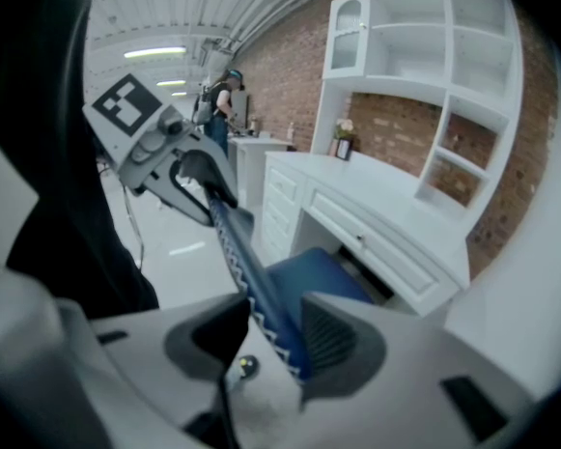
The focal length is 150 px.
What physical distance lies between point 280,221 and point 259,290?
0.78 metres

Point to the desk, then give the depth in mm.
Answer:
(386, 217), 349 mm

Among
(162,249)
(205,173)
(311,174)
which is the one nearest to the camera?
(205,173)

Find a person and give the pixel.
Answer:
(219, 96)

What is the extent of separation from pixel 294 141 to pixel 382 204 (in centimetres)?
141.4

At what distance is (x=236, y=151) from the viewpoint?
75.72 inches

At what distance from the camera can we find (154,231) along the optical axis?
1.16 meters

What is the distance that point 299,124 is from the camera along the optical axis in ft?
4.45

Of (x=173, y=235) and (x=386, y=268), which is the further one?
(x=173, y=235)

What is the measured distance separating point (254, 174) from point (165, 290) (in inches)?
51.62

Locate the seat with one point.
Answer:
[314, 268]

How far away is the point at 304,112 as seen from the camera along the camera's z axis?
4.116 feet

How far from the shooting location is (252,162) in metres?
1.40

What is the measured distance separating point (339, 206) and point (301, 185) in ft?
0.70

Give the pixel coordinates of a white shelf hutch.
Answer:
[426, 57]

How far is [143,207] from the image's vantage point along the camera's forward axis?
1414 mm

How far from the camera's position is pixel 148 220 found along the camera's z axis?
124.9cm

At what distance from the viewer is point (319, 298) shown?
9.1cm

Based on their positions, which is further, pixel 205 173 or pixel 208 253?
pixel 208 253

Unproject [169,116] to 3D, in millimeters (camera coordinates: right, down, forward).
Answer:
(-113, -110, 104)

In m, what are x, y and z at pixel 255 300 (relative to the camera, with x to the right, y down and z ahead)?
(-0.018, 0.055, 0.096)
